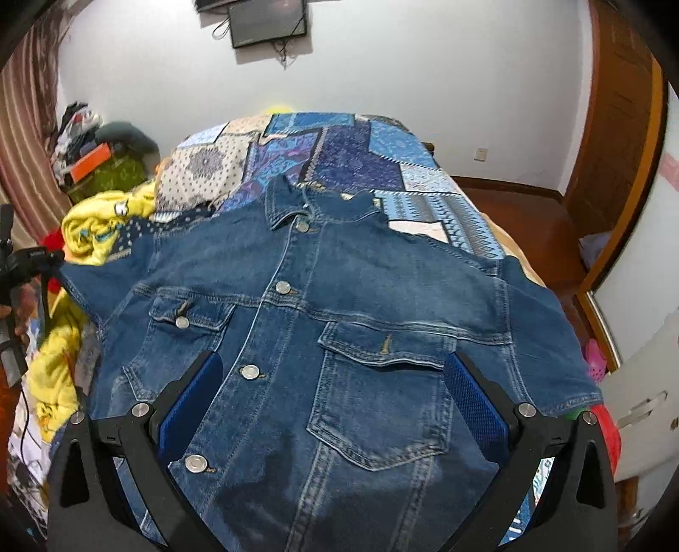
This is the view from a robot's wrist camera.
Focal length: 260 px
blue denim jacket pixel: (x=340, y=306)
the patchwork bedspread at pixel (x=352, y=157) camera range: 21.6 in
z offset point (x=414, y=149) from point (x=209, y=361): 21.9 in
